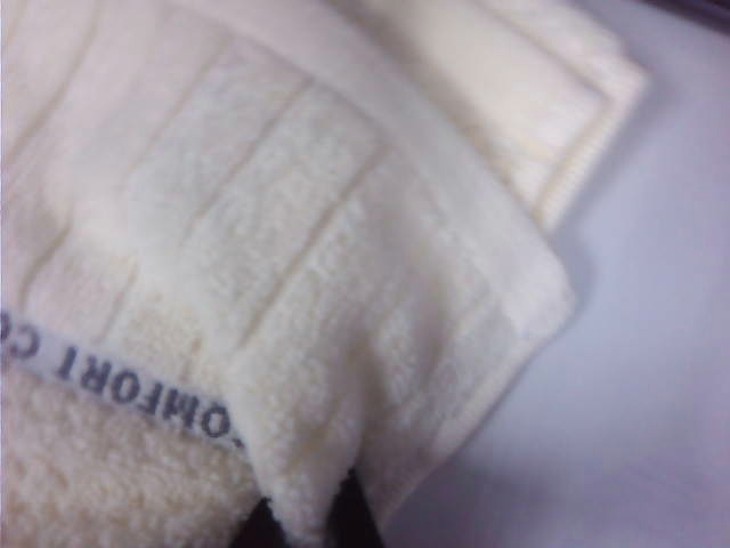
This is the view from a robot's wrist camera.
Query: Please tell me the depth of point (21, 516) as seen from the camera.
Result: Around 3.7 inches
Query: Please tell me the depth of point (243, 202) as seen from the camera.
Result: Around 4.2 inches
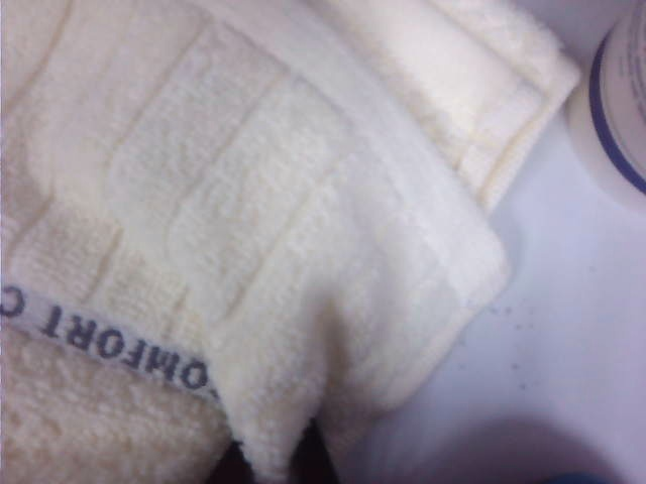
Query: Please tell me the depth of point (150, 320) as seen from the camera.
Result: Around 3.8 inches
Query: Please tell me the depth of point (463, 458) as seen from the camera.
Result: Around 4.6 inches
